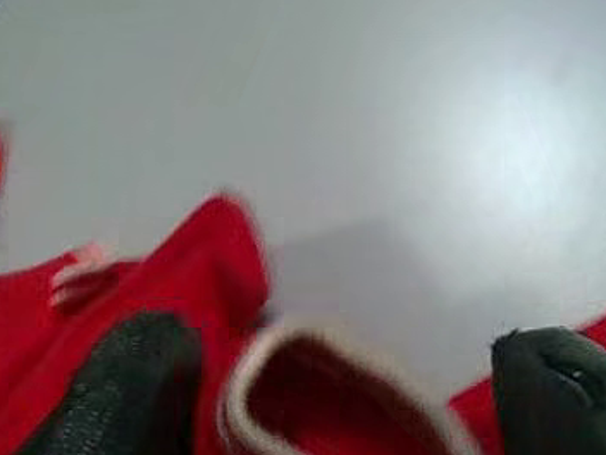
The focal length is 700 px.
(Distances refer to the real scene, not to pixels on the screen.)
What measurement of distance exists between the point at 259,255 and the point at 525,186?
6.9 centimetres

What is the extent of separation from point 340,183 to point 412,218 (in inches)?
1.34

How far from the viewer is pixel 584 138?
0.18 meters

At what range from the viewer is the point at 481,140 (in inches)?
7.79

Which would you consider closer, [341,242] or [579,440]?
[579,440]

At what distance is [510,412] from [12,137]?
40.2 centimetres

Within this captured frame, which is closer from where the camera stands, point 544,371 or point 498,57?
point 544,371

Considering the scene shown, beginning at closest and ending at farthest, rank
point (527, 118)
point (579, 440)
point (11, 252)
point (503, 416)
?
1. point (579, 440)
2. point (503, 416)
3. point (527, 118)
4. point (11, 252)

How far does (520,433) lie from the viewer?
8.6 centimetres

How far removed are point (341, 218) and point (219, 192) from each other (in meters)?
0.07

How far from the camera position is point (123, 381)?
0.07 meters

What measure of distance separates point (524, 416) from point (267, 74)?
0.727 ft

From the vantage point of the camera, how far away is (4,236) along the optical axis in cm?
35.9

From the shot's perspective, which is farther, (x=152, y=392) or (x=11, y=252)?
(x=11, y=252)

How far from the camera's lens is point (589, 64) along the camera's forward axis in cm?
19.1

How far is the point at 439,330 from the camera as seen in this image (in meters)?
0.17

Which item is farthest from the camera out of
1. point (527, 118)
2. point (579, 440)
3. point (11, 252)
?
point (11, 252)

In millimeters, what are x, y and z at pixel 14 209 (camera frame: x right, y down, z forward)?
(-152, -9, 371)

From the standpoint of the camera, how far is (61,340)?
0.18 m

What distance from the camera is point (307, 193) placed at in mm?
229

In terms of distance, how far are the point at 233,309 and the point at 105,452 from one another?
10.8 centimetres

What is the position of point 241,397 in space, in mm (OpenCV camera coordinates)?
(-10, 27, 109)

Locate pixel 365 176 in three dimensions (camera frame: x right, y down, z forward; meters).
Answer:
(0.019, -0.015, 0.217)
